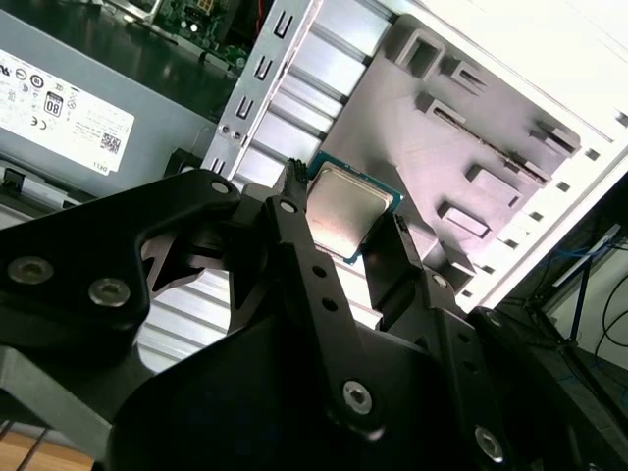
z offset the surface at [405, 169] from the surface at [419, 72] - 0.07 metres
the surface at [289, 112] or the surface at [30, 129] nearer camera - The surface at [30, 129]
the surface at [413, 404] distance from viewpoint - 0.07 metres
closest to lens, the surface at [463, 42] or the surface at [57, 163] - The surface at [57, 163]
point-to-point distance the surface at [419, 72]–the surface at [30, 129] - 0.28 metres
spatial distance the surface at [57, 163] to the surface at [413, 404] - 0.24 metres
